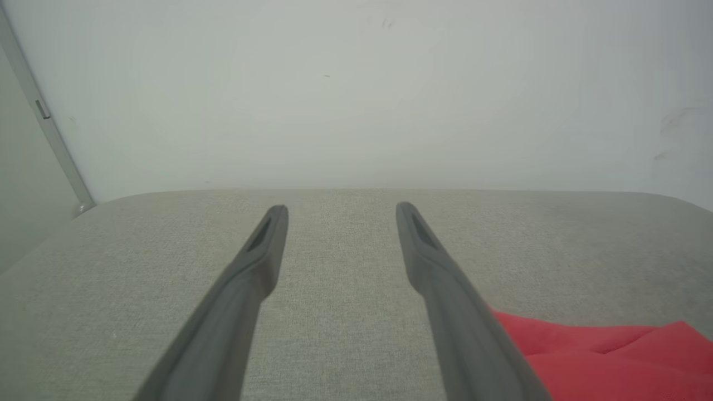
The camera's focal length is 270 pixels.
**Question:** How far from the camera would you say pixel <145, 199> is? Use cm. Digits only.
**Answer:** 43.0

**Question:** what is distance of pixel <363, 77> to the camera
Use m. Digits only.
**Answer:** 0.524

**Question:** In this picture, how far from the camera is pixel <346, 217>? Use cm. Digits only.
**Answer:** 38.0

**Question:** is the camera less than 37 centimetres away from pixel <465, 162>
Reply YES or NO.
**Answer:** NO.

